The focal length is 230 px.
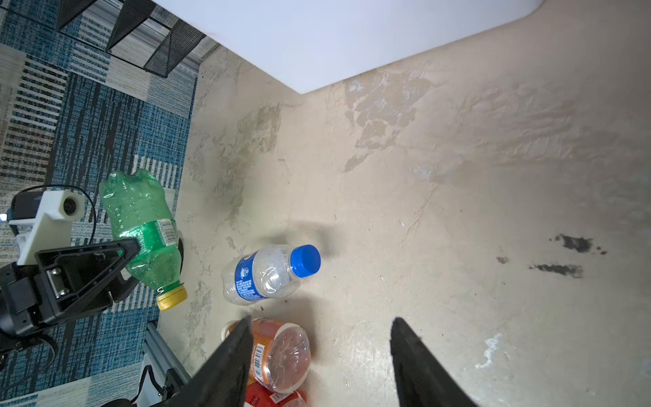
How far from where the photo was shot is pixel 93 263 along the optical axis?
244 mm

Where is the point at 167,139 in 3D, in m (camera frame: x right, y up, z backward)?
(-0.452, 0.170, -0.670)

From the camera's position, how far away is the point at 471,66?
0.640 ft

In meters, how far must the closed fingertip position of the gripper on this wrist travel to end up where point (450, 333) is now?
0.140

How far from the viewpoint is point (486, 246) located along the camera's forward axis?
0.172 meters

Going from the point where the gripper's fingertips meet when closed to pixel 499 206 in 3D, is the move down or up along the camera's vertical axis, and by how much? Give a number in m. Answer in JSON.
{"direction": "up", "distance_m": 0.047}

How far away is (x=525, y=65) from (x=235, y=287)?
344 millimetres

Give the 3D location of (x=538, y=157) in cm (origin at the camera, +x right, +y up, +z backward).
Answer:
(15.1, 2.9, -16.0)

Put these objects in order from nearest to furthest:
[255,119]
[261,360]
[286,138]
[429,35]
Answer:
[429,35] < [261,360] < [286,138] < [255,119]

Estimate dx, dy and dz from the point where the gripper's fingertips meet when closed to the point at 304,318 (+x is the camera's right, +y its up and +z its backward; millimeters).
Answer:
(-20, -83, -183)

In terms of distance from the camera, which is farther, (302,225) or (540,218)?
(302,225)

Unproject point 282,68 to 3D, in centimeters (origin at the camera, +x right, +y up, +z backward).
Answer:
(-4.7, 14.8, -27.3)

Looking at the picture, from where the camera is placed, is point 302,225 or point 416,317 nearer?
point 416,317

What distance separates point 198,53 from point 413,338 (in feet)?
2.702

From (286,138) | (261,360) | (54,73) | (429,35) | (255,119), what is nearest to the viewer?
(429,35)

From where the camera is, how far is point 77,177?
1.766ft

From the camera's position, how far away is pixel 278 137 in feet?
1.193

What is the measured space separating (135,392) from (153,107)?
74.8cm

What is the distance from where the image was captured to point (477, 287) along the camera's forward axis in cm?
17.2

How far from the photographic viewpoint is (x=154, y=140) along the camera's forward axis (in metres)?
0.647

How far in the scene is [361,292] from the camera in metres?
0.233

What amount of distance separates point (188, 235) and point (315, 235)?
41.3 centimetres

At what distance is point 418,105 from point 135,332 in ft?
2.784

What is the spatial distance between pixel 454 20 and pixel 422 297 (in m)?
0.214

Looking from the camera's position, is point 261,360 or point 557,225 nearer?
point 557,225

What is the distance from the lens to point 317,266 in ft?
0.793

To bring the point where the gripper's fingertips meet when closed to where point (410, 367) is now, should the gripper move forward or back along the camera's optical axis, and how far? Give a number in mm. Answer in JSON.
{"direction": "back", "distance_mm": 21}
